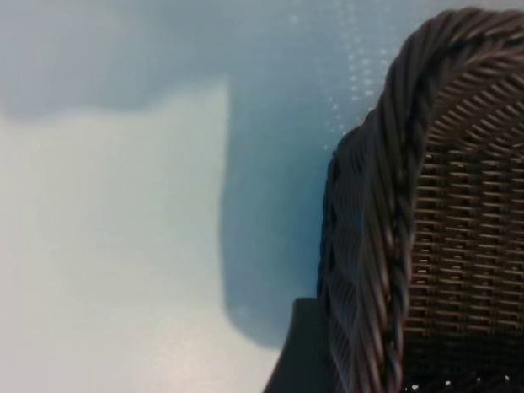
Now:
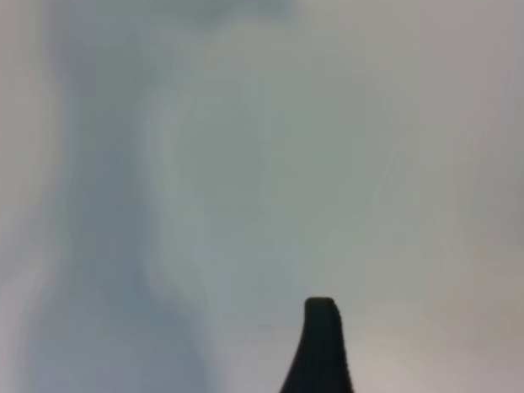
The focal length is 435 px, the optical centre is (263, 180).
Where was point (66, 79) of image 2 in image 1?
out of view
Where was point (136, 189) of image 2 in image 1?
out of view
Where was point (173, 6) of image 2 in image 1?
out of view
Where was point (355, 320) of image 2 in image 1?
out of view
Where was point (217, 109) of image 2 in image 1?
out of view
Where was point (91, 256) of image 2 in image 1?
out of view
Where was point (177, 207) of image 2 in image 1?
out of view
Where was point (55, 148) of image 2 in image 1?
out of view
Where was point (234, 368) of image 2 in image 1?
out of view
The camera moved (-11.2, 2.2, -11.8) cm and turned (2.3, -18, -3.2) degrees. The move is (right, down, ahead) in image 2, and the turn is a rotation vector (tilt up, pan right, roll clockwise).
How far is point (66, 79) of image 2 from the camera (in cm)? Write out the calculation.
In image 1: out of view, so can't triangulate
Depth ≈ 27.2 cm
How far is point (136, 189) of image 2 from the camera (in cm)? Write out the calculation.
In image 1: out of view, so can't triangulate
Depth ≈ 27.8 cm
